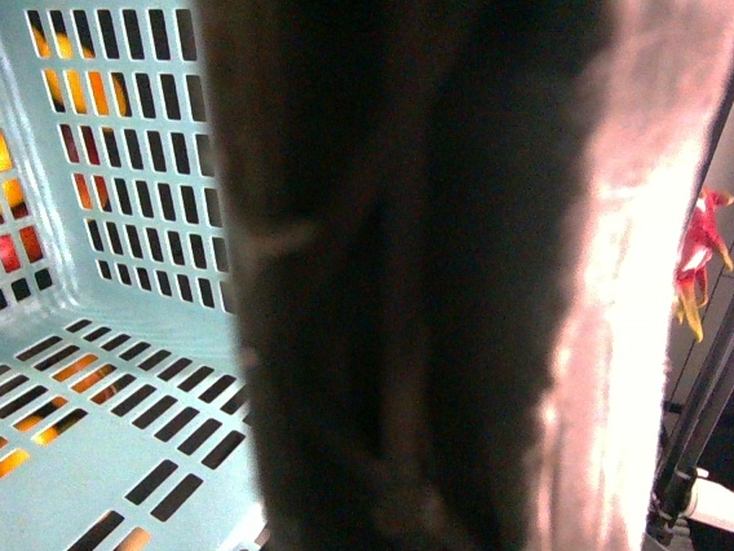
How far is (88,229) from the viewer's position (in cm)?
31.4

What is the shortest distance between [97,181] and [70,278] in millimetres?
78

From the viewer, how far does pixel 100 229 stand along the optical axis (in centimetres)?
30.9

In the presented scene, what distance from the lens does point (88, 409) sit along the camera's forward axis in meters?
0.262

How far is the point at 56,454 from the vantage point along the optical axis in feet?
0.779

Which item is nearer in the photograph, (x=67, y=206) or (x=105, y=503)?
(x=105, y=503)

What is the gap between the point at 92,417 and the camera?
258 millimetres

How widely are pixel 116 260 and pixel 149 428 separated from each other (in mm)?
115

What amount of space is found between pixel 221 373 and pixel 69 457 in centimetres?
8.0

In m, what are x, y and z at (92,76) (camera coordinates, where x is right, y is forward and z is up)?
(-0.141, 0.268, 0.102)

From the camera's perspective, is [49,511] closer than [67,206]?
Yes

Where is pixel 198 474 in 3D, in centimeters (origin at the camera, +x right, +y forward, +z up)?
(-7.5, 22.9, -8.8)

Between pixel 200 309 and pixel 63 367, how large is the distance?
0.079 metres

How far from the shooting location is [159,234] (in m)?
0.296

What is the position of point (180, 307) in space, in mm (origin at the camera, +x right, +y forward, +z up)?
(-112, 314, -19)

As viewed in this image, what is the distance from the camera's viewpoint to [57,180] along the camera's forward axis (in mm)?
303

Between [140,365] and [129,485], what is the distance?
0.263 ft

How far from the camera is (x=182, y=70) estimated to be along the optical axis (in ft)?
0.813

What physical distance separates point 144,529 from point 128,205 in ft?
0.567

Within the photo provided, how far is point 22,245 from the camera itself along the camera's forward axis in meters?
0.307
